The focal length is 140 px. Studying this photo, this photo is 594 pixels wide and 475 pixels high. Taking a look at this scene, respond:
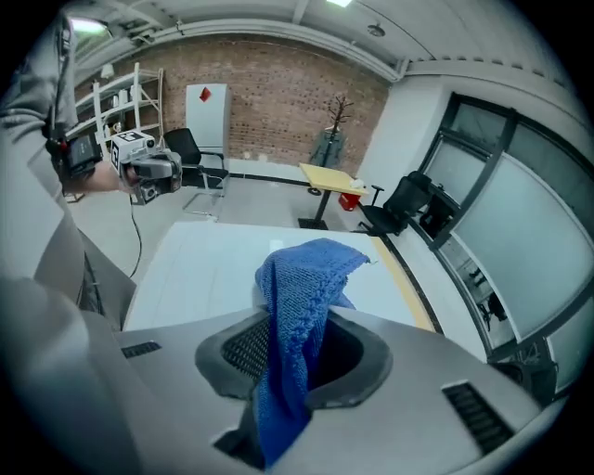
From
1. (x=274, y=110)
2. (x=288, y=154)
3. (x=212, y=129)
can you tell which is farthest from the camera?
(x=288, y=154)

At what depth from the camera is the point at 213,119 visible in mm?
1397

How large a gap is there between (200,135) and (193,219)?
120.1cm

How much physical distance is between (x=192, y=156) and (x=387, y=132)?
3.182 metres

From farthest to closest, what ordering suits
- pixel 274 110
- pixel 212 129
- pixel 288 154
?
pixel 288 154 → pixel 274 110 → pixel 212 129

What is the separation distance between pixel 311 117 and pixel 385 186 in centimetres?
179.7

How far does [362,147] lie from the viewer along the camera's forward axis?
2489 mm

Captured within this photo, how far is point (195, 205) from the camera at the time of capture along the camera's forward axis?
1852 millimetres

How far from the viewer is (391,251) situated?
1942 mm

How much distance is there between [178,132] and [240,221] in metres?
1.405

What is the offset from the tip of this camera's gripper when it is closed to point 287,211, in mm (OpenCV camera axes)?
(-94, -438, 2038)

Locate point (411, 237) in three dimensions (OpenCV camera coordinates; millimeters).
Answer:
(1692, 15, 1676)

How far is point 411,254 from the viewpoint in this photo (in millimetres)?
1632

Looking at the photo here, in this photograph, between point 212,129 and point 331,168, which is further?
point 331,168

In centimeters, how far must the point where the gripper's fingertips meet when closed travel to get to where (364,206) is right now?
201.4

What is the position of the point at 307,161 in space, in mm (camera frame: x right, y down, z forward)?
(282, -1530, 2657)

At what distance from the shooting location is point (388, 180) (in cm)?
206.7

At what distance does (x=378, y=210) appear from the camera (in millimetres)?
1833

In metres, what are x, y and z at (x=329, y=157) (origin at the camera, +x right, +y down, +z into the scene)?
(0.677, -1.494, 2.386)

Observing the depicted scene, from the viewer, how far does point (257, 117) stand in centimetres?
194.3

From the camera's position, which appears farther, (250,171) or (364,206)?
(250,171)

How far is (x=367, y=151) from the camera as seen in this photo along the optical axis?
8.381ft

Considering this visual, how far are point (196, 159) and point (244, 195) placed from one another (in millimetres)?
938

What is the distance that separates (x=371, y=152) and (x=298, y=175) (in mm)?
1614

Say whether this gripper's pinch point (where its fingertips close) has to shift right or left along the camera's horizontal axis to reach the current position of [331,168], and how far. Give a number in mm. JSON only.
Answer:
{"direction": "right", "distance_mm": 757}

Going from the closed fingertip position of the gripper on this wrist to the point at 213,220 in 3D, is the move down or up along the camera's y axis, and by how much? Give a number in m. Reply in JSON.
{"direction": "up", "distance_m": 0.269}
